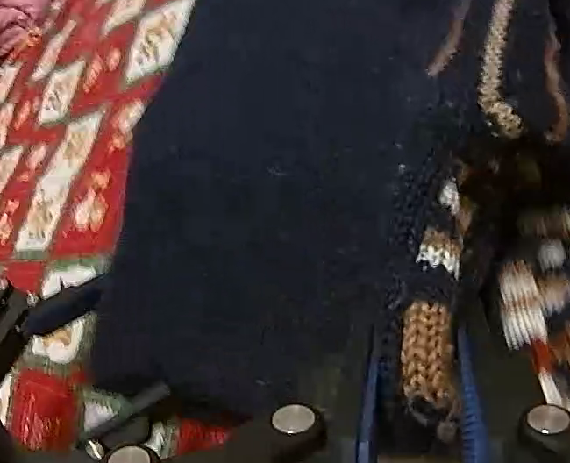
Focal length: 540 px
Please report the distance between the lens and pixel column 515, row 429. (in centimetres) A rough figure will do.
8
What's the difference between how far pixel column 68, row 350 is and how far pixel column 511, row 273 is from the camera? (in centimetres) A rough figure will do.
17
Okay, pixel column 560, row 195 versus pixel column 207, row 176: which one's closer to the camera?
pixel column 560, row 195
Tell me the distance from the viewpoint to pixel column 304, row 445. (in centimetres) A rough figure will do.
8
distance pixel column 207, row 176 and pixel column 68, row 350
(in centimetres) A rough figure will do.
18
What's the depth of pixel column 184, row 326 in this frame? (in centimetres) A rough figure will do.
22
